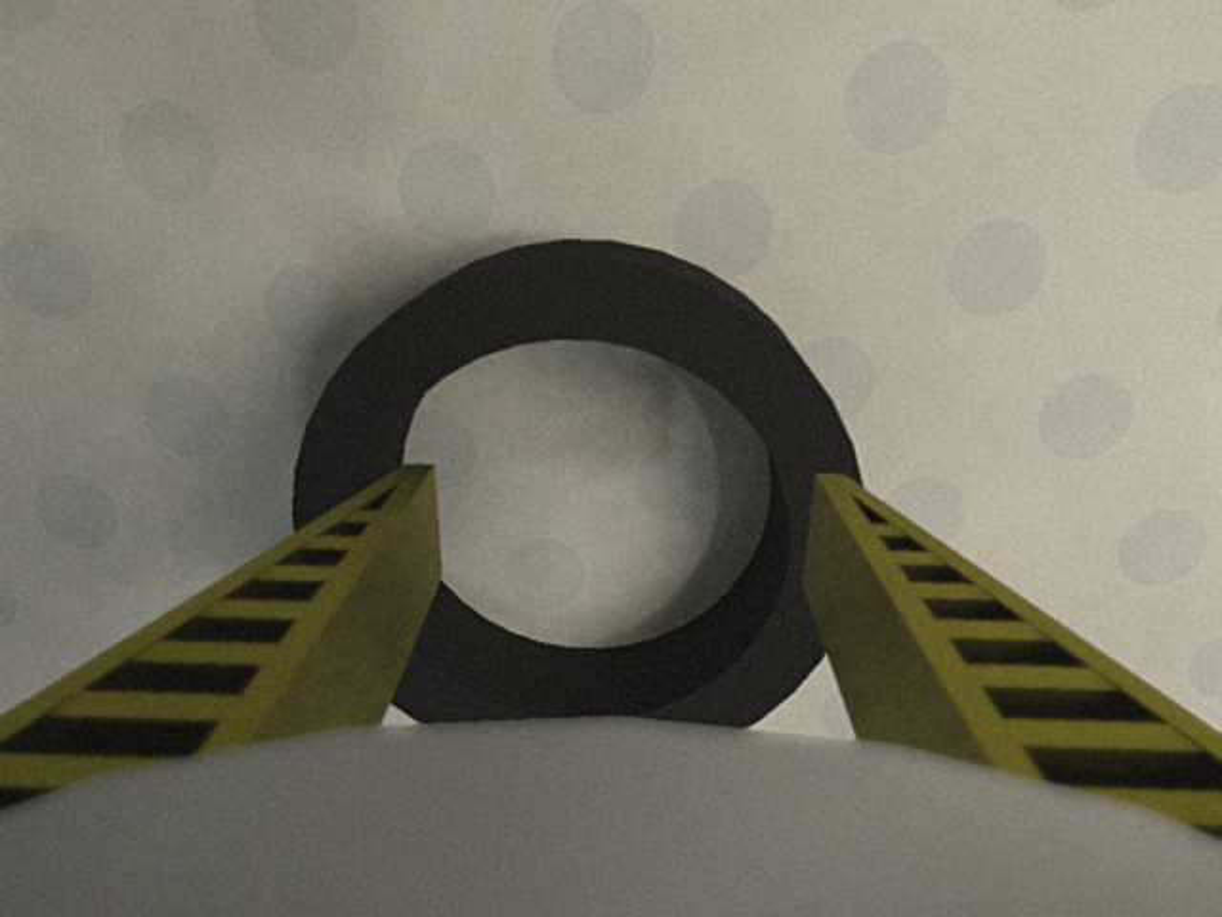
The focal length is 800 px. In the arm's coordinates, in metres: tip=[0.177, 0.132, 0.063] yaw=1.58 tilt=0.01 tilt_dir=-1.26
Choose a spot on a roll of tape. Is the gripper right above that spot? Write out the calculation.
Roll of tape: at (657, 318)
Spot straight below the gripper: (628, 415)
Error right in the image ≈ 0.004 m
Error up in the image ≈ 0.025 m
Image right, in the arm's axes = (cos(yaw), sin(yaw)) = (cos(1.58), sin(1.58)) = (-0.009, 1.000)
Image up, in the arm's axes = (-sin(yaw), cos(yaw)) = (-1.000, -0.009)
Move = error right * image right + error up * image up = 0.004 * (-0.009, 1.000) + 0.025 * (-1.000, -0.009) = (-0.025, 0.004) m
Target = tip + move = (0.177, 0.132) + (-0.025, 0.004) = (0.152, 0.136) m
Length of the move = sqrt((-0.025)^2 + 0.004^2) = 0.025 m
Lined up (within 0.02 m)? 0.025 >= 0.02, so no
